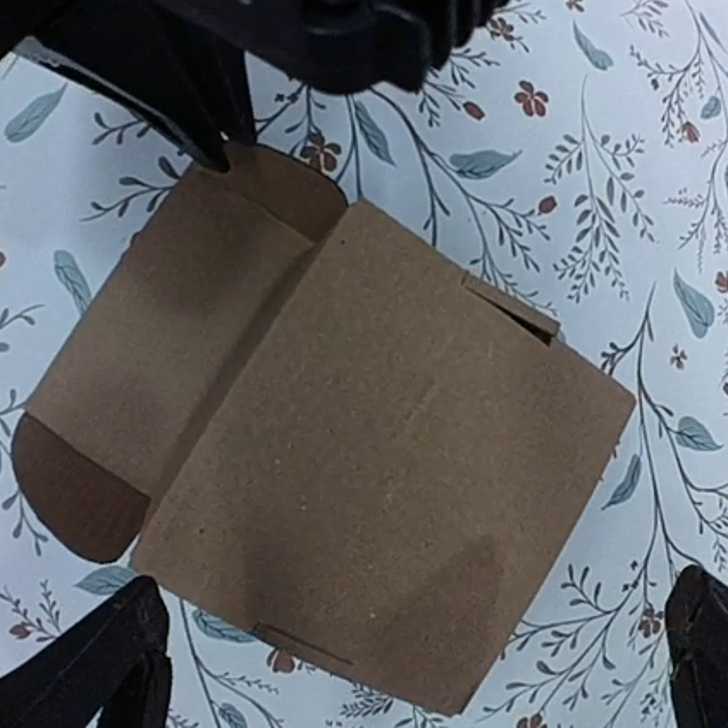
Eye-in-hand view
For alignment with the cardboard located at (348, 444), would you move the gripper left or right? left
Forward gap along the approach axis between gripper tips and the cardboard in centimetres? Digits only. 5.0
